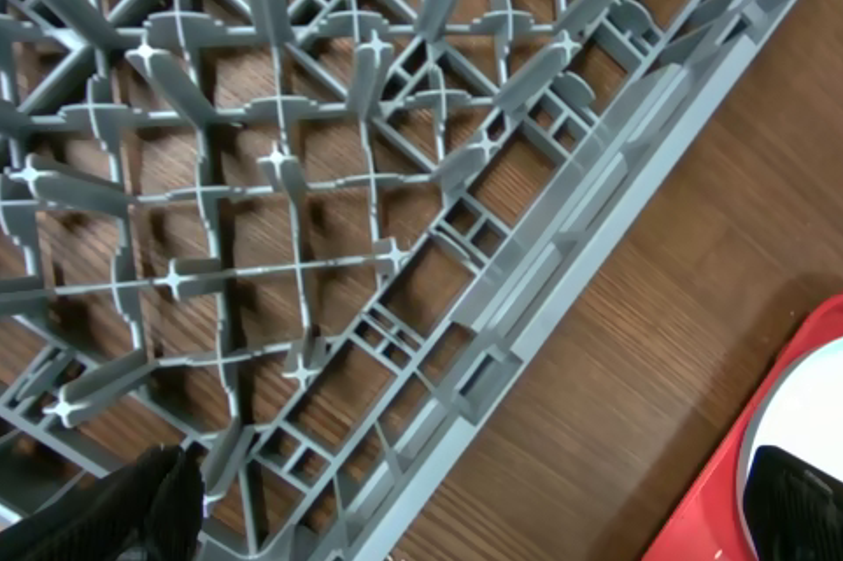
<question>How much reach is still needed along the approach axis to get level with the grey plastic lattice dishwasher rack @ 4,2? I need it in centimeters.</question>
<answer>19.7 cm</answer>
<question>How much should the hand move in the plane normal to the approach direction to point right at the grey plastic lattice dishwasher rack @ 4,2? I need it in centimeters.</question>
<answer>left by 20.0 cm, up by 7.1 cm</answer>
